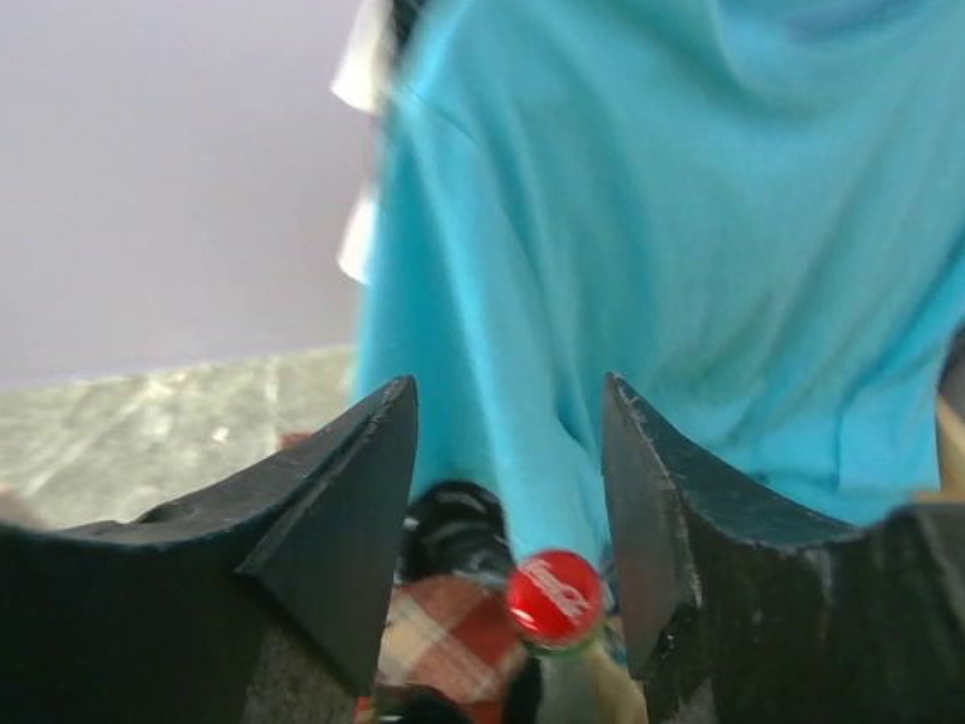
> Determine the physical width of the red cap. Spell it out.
three centimetres
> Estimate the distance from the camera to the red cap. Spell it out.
nineteen centimetres
